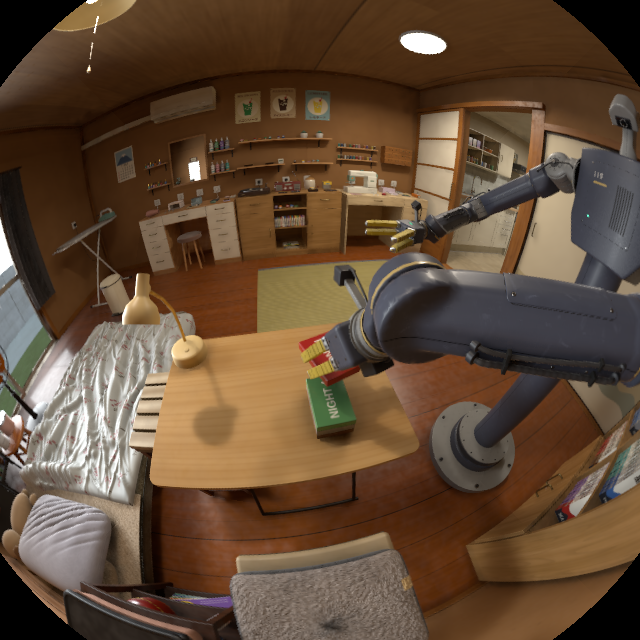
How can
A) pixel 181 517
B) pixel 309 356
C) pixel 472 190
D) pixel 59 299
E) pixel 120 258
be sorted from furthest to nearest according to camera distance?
pixel 472 190 → pixel 120 258 → pixel 59 299 → pixel 181 517 → pixel 309 356

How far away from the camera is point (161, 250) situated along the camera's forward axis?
2.318m

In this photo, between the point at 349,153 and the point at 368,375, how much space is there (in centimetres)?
316.1

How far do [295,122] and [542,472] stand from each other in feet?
12.720

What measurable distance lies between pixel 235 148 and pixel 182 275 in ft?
5.465

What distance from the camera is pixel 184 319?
4.864ft

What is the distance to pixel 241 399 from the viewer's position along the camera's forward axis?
1.526ft

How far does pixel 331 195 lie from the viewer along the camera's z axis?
2.416 metres

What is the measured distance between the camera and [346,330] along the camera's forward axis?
27.3 cm

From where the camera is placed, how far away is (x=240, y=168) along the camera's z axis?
2.244 meters

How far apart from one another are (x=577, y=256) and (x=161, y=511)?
3.002 metres

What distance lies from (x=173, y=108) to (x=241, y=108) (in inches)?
32.06

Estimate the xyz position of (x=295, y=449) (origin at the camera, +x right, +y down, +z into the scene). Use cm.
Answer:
(-4.4, 23.3, 38.4)

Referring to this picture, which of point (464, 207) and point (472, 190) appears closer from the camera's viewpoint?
point (464, 207)

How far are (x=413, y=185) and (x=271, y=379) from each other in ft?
11.317

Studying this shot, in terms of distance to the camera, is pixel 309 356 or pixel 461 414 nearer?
pixel 309 356

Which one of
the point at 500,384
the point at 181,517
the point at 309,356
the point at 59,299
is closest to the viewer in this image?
the point at 309,356

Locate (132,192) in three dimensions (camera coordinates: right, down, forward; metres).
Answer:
(-2.465, -1.676, 2.129)

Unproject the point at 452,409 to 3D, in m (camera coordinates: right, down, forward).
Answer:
(0.734, 0.496, 1.117)

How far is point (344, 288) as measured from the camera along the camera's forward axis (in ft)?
7.161

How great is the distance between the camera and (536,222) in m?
1.297

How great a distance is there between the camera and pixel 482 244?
3.111 m

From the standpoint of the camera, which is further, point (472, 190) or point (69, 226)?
point (472, 190)
